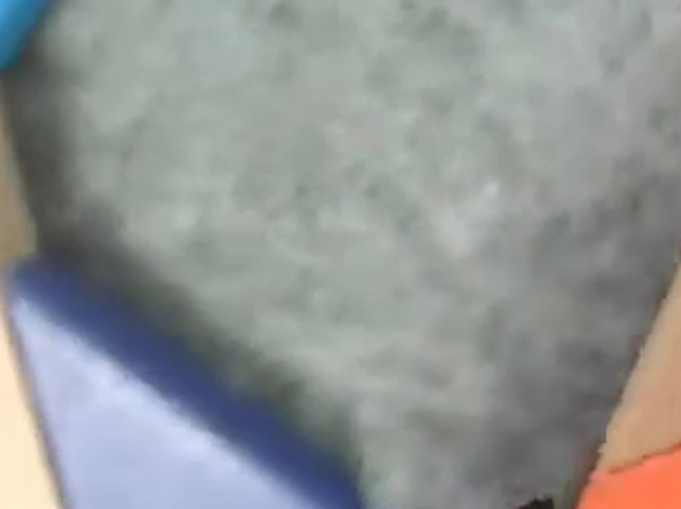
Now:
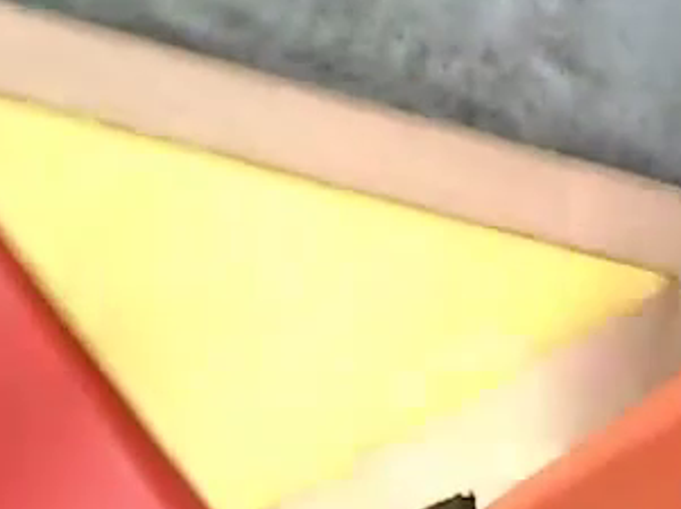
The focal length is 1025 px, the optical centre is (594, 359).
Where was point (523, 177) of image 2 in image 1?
out of view
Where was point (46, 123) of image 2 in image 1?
out of view
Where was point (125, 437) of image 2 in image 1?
out of view
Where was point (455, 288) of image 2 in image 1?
out of view
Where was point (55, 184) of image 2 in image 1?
out of view
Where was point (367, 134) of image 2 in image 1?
out of view
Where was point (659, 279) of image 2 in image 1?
out of view
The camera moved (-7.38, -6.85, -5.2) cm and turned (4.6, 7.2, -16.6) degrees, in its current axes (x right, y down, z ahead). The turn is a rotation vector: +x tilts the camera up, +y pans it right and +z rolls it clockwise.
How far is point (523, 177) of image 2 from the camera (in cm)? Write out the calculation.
Same point in image 1: out of view, so can't triangulate
Estimated depth ≈ 12.6 cm
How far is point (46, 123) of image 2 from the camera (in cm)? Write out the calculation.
Same point in image 1: out of view, so can't triangulate
Estimated depth ≈ 12.6 cm
